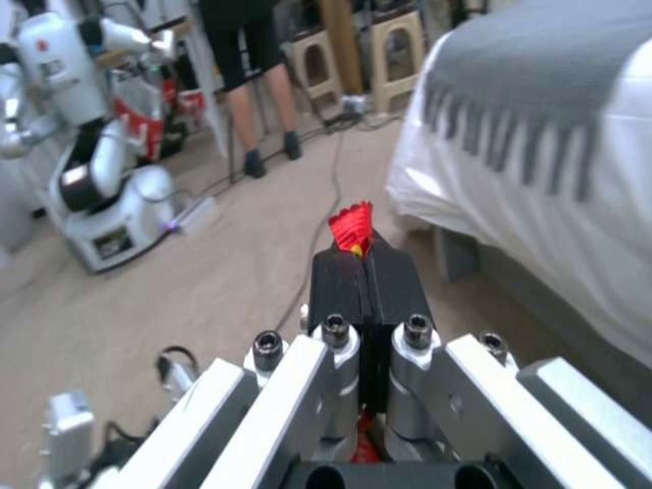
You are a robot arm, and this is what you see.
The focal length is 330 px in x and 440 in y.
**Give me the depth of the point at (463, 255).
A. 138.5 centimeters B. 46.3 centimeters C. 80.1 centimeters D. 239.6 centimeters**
C

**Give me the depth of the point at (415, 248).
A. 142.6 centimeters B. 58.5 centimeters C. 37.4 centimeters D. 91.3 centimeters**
D

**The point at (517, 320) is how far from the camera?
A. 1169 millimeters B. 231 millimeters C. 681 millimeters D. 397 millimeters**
C

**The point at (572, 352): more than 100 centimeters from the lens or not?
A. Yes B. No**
B

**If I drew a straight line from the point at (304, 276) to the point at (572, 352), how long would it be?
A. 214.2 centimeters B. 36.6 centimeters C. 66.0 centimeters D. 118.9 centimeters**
C

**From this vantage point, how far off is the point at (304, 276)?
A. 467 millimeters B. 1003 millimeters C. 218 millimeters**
B

